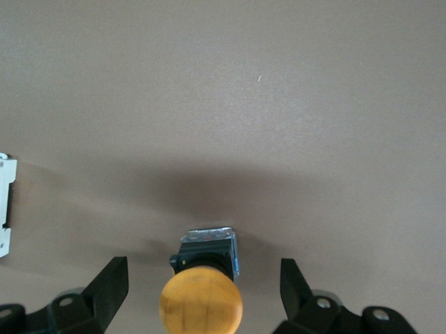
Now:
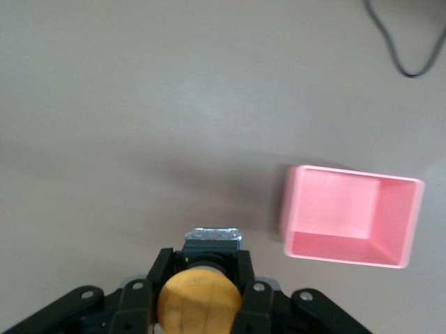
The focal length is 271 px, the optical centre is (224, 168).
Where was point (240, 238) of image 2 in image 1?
moved
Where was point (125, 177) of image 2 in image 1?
[352, 159]
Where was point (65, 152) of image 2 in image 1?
[237, 119]
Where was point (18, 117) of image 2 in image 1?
[145, 60]
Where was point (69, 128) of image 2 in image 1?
[242, 72]
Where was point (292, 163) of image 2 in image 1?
out of view
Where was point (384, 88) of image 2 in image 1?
out of view
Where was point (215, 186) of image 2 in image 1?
out of view
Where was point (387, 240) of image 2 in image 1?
out of view
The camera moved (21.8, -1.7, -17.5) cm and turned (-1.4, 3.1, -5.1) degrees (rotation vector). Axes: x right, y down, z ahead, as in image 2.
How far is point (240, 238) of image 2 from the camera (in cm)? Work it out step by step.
In image 1: it moved, so can't triangulate
Estimated depth ≈ 17.9 cm
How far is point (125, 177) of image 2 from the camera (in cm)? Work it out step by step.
In image 1: (352, 159)
Lens distortion: small
Corrected for the turn = (352, 159) rotated by (1.4, -3.1, 5.1) degrees = (335, 163)
Parallax in x = 335 - 125 = 210 px
Pixels from centre = 335 - 224 = 111 px
Depth = (focal length × move right - pixels from centre × move ahead) / parallax = (271 × 21.8 - 111 × (-17.5)) / 210 = (5907.8 - (-1942.5)) / 210 = 7850.3 / 210 = 37.4 cm
